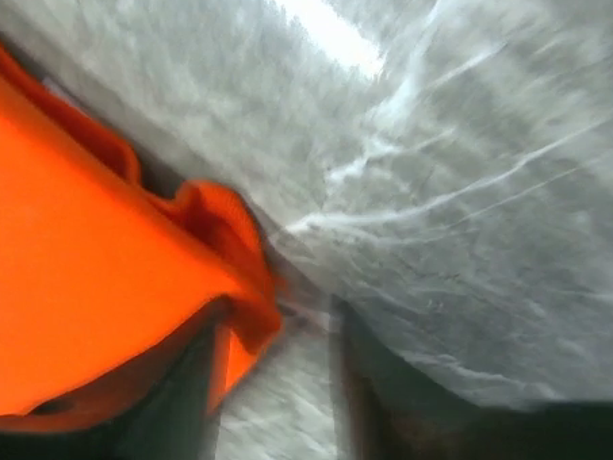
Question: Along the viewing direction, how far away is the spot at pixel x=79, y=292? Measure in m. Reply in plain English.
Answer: The spot at pixel x=79, y=292 is at a depth of 0.167 m.

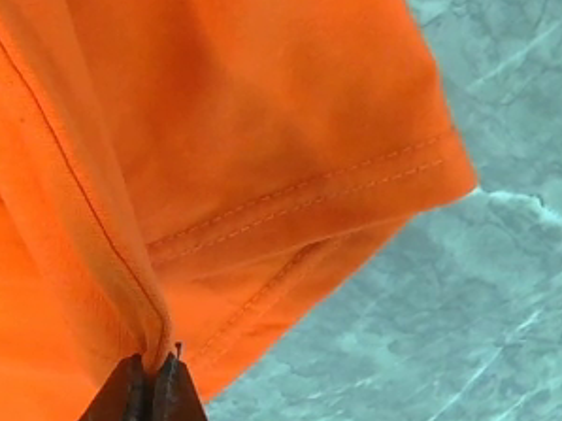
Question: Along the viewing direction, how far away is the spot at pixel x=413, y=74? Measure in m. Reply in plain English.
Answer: The spot at pixel x=413, y=74 is at a depth of 0.204 m.

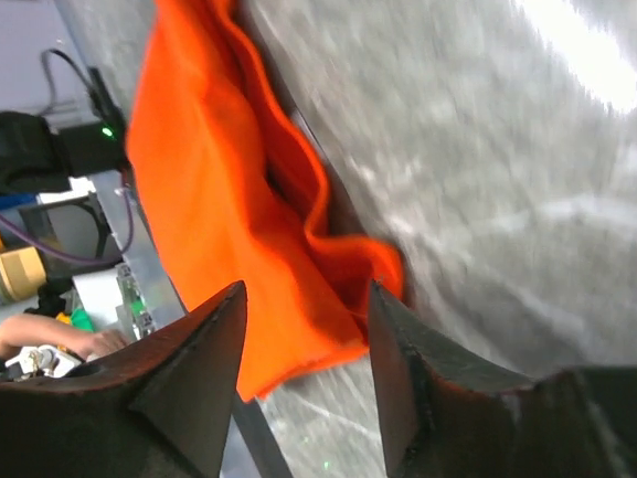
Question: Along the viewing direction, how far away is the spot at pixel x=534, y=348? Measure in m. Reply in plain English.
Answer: The spot at pixel x=534, y=348 is at a depth of 0.127 m.

